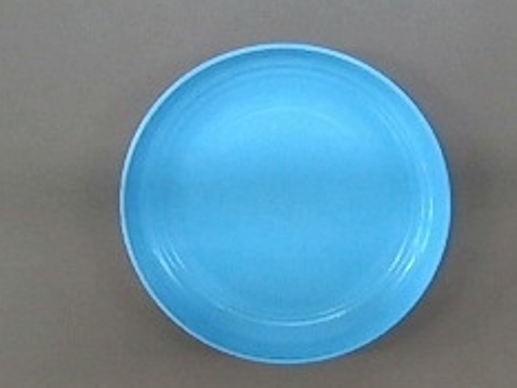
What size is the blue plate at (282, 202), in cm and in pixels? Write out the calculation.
True span ≈ 19.6 cm
Edge pixels: (120, 203), (449, 203)
Apparent span = 449 − 120 = 329 px
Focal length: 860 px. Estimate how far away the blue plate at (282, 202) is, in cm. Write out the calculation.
Distance from the camera = focal length × true span / apparent span = 860 × 19.6 / 329 = 51.2 cm
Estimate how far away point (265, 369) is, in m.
0.563
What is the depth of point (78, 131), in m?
0.528
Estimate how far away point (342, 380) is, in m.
0.564
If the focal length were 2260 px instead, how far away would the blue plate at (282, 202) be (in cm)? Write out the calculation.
Distance from the camera = focal length × true span / apparent span = 2260 × 19.6 / 329 = 134.6 cm
